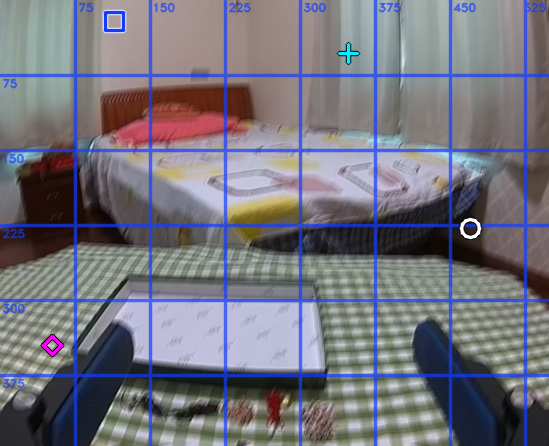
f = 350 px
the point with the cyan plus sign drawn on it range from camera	197 cm
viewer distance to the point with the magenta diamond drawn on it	42 cm
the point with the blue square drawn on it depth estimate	219 cm
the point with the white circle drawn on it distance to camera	169 cm
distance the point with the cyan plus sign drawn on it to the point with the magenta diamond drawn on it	215 cm
